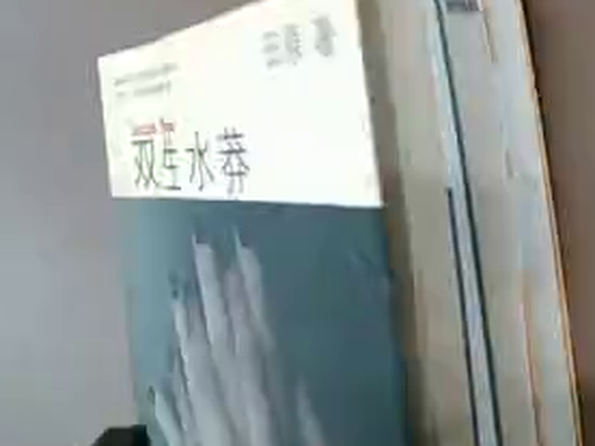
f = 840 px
Ranking the book at <287, 369> and the surface at <477, 274> by distance from the camera, which comes out farther?
a. the surface at <477, 274>
b. the book at <287, 369>
Answer: b.
Ranking the surface at <46, 87> and the surface at <356, 93> by distance from the camera, which comes out farther?
a. the surface at <46, 87>
b. the surface at <356, 93>
Answer: a.
